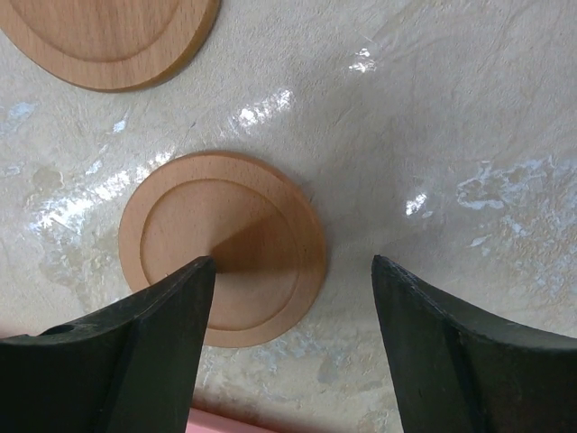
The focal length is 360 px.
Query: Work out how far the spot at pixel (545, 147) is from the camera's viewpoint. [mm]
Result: 133 millimeters
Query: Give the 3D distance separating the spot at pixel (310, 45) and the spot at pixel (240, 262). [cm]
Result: 9.1 centimeters
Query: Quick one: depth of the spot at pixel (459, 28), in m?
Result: 0.124 meters
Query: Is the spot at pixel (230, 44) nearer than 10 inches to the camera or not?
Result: yes
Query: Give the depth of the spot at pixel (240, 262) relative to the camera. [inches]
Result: 6.1 inches
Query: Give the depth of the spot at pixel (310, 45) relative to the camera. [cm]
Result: 13.0 centimeters
